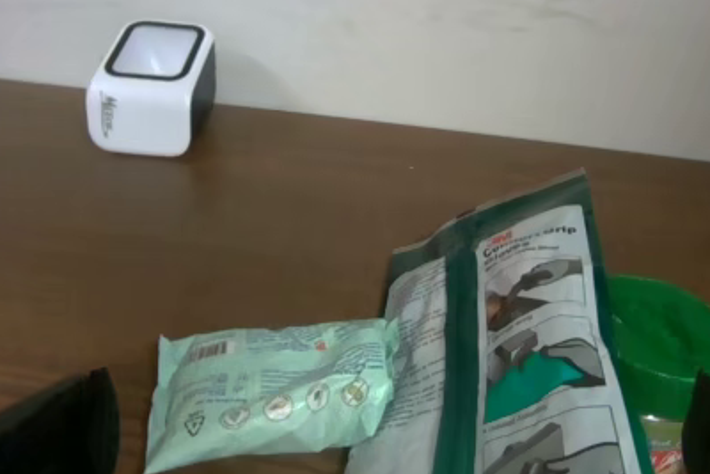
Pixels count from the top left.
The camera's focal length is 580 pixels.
What's the real length of the green glove package at (x=263, y=391), longest dimension? Give it in m. Just the number.
0.114
what is distance of the packet at (x=508, y=442) to the camera
Give it in m. Just the number.
0.208
Give me the depth of the green glove package at (x=263, y=391). Give it in m. Just the number.
0.265
